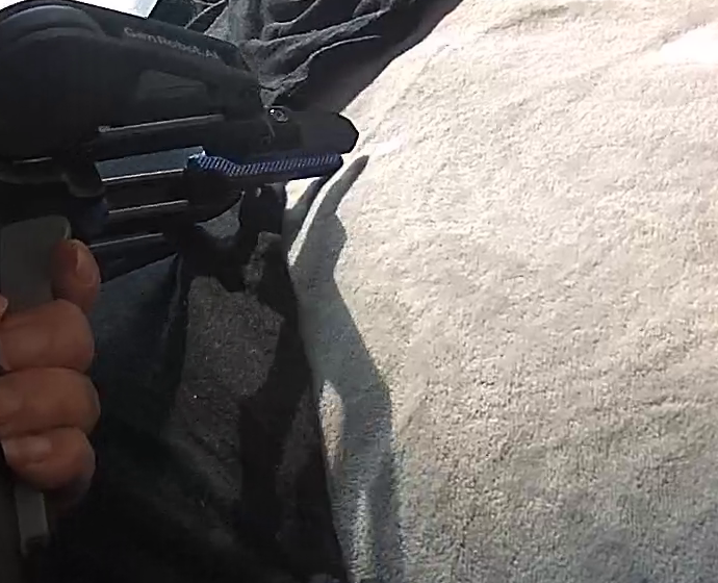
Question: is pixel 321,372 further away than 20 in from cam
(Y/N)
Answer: N

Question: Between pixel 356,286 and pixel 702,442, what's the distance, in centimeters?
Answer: Around 11.3 cm, point to point.

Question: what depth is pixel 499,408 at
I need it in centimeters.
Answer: Roughly 17.7 cm from the viewpoint.

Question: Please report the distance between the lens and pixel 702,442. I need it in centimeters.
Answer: That's 14.8 cm.

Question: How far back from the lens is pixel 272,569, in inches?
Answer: Estimated at 6.8 in.

